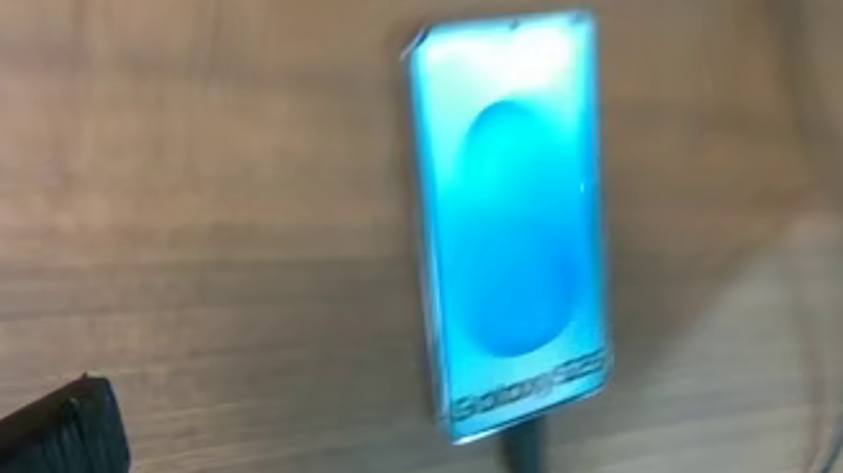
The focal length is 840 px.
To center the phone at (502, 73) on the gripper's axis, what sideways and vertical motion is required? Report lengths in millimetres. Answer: To center the phone at (502, 73) on the tool axis, the gripper moves 11 mm left and 38 mm down.
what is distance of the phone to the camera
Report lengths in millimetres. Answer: The distance from the camera to the phone is 289 mm.
